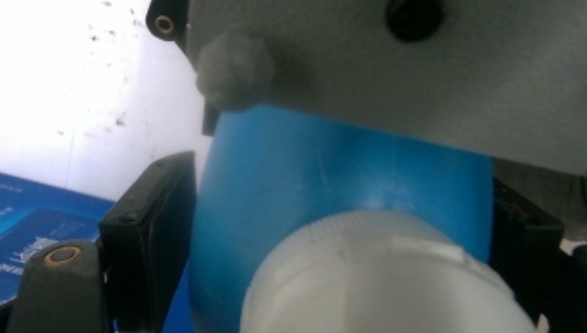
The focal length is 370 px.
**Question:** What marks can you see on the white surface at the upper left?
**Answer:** It has small dark specks scattered on it.

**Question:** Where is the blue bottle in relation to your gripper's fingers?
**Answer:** Between the black fingers

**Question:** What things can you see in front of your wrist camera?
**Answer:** I can see a blue bottle with a white cap, black gripper fingers, a grey part at the top, a white surface and a blue printed item at the left.

**Question:** Which object lies further away from the lens, the point at (556, 258) or the point at (397, 67)? Return JSON.
**Answer:** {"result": "point at (556, 258)"}

**Question:** Depth estimate for the white cap near (387, 289), please. Measure in cm. Return JSON.
**Answer:** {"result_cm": 5.5}

